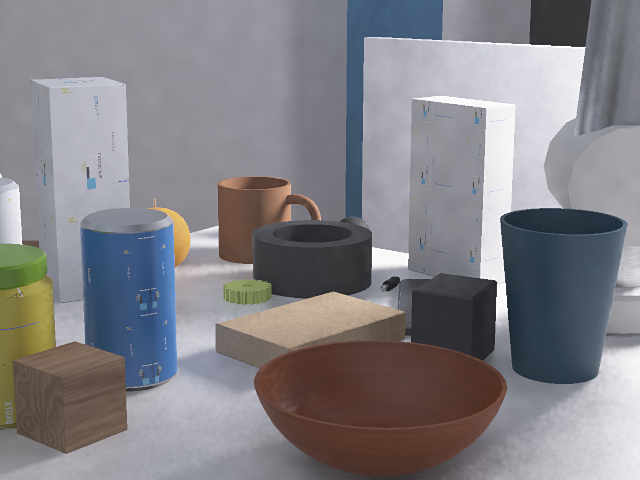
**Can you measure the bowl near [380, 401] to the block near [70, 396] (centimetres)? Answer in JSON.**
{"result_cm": 20.4}

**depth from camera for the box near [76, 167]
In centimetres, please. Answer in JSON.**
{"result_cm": 102.5}

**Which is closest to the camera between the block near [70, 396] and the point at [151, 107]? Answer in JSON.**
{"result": "block near [70, 396]"}

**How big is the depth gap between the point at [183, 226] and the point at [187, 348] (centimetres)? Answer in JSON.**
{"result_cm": 21.2}

